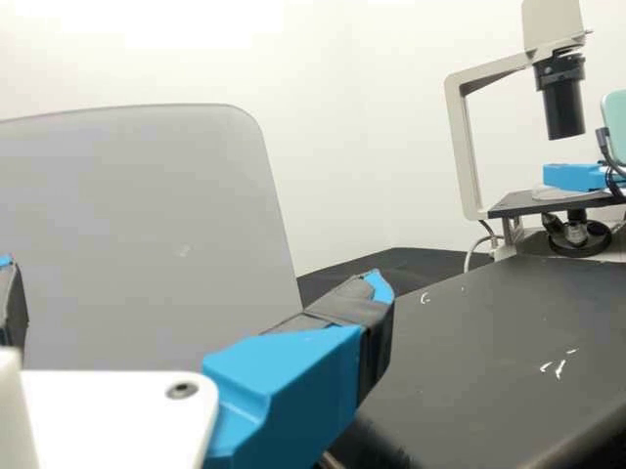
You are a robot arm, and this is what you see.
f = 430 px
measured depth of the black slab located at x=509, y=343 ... 304 mm
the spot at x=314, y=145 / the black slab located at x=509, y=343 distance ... 1037 mm
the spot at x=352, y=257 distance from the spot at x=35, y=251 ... 1064 mm
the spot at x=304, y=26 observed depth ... 1254 mm
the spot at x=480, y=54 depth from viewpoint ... 1018 mm
